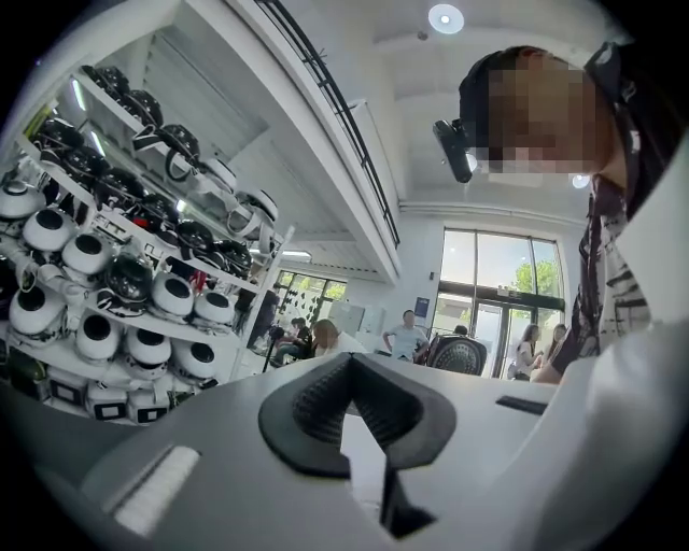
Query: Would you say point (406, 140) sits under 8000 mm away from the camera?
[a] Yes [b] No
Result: a
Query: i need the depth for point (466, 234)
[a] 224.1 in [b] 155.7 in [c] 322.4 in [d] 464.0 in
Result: b
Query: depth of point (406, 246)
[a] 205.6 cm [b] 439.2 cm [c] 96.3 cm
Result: b
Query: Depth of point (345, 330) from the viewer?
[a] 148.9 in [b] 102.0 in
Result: a
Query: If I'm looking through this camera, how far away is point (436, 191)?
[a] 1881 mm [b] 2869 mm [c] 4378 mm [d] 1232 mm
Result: c
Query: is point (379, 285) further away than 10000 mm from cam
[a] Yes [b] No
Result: b
